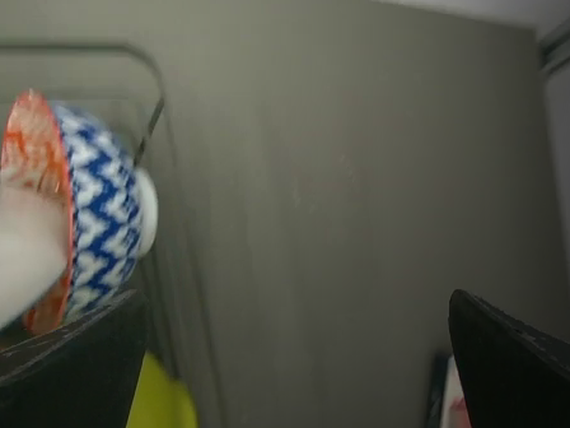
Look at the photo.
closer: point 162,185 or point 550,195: Point 162,185
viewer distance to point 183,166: 353 millimetres
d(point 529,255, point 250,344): 253 millimetres
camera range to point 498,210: 418 millimetres
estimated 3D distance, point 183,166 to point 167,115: 38 millimetres
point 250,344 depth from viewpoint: 338 millimetres
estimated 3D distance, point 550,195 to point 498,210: 62 millimetres
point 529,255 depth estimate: 417 millimetres
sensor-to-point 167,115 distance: 358 millimetres
